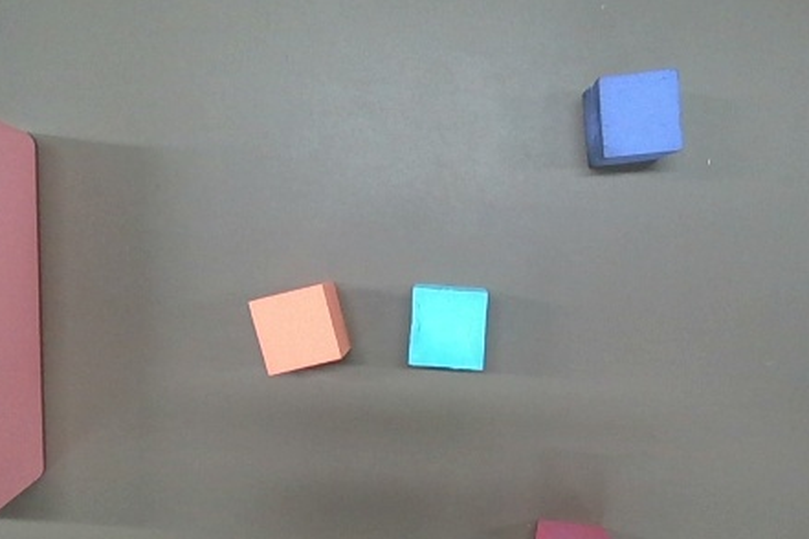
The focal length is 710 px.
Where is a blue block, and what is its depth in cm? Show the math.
Position in the image: (630, 109)
Edges: (629, 76), (637, 162)
Size in pixels = √((637 − 629)² + (162 − 76)²) = 86 px
Actual size ≈ 6.2 cm
Distance from the camera = focal length × actual size / size in pixels = 710 × 6.2 / 86 = 51.2 cm
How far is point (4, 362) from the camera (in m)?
0.558
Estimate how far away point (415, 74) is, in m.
0.578
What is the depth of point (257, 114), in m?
0.586
